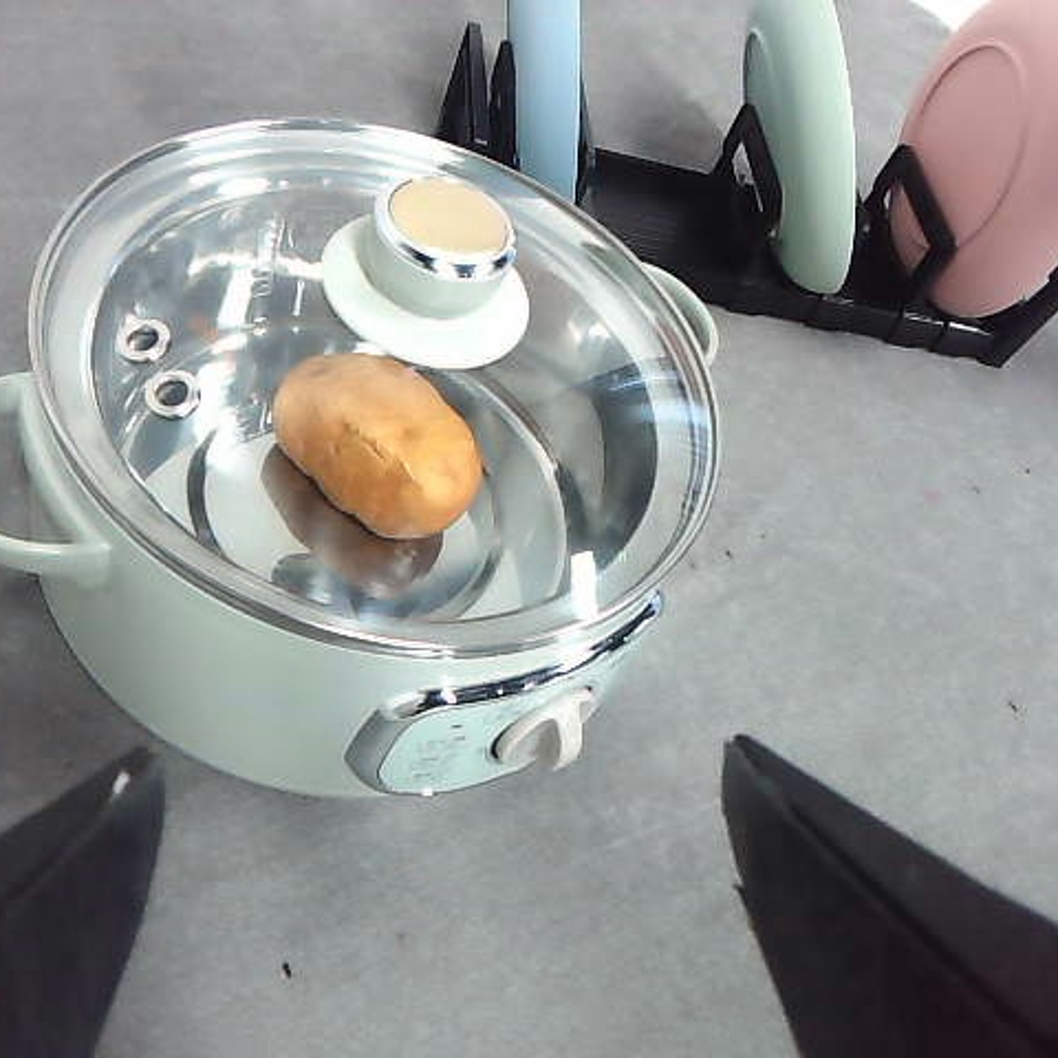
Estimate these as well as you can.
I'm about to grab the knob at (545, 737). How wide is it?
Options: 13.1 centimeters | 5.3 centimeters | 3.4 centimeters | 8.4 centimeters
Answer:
3.4 centimeters
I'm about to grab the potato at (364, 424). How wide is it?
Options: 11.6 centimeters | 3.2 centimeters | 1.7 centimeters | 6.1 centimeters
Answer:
6.1 centimeters
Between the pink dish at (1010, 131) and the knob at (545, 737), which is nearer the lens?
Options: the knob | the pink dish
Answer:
the knob
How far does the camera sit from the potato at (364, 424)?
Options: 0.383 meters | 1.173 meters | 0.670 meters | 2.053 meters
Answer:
0.383 meters
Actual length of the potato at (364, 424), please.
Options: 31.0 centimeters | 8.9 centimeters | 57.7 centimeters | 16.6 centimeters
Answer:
8.9 centimeters
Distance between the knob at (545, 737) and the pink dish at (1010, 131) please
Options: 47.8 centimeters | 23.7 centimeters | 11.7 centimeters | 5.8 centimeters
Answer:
47.8 centimeters
